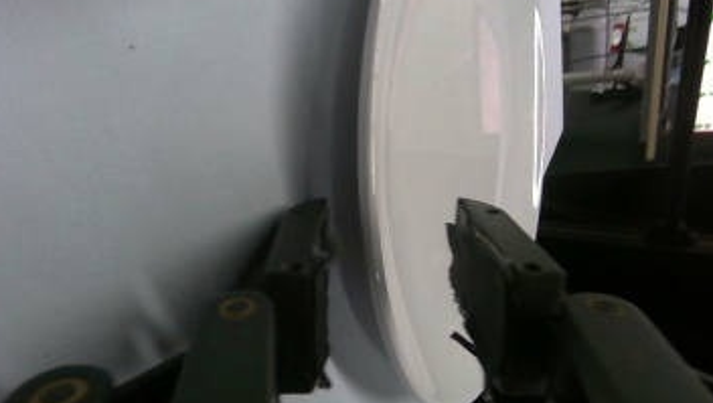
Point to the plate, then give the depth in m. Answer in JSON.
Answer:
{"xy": [452, 150], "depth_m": 0.178}

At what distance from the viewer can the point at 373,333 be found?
133mm

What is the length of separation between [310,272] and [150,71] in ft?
0.136

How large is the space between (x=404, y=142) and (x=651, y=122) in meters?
1.576

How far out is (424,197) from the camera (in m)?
0.155

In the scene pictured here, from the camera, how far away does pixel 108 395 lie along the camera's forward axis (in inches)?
1.93

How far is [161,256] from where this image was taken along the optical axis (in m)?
0.075

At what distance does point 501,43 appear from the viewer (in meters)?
0.217

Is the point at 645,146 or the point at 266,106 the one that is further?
the point at 645,146

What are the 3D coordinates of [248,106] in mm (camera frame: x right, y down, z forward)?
(-22, -19, 89)

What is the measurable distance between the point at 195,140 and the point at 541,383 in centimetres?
7.3

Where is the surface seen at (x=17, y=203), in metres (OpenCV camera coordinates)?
(-0.044, 0.000, 0.057)

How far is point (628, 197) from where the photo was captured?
137.3 centimetres

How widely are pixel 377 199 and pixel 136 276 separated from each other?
5.0 cm

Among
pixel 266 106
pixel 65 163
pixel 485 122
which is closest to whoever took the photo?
pixel 65 163

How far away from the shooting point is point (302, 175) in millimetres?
104

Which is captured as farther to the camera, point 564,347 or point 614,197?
point 614,197

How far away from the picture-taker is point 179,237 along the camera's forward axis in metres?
0.078
